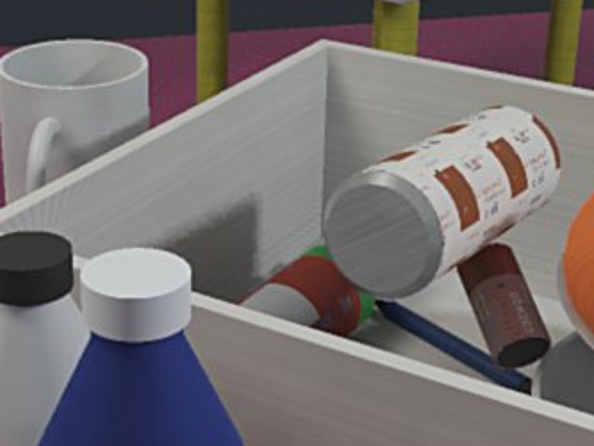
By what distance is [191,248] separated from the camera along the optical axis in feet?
2.38

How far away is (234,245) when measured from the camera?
76.3 cm

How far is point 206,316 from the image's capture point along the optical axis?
52.4 cm

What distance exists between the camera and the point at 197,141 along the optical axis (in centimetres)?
70.5

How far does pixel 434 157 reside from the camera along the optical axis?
594mm

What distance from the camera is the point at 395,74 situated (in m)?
0.79

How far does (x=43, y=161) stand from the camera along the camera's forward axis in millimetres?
740

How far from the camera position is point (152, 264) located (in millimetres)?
393

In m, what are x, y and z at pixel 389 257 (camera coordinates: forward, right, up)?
(0.575, 0.036, -0.014)

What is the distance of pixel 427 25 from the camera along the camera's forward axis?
1243 mm
